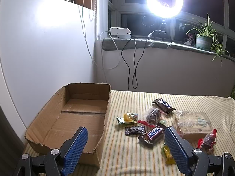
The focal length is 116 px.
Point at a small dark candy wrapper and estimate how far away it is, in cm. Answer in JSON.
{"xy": [135, 131], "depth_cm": 27.6}
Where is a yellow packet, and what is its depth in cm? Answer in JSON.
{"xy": [168, 157], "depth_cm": 20.3}
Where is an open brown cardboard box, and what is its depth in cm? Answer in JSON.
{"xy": [83, 120], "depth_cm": 30.2}
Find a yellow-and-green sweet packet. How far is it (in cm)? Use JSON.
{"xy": [128, 118], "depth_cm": 30.1}
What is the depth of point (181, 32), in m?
1.17
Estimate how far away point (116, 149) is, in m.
0.23
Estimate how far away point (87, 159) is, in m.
0.17
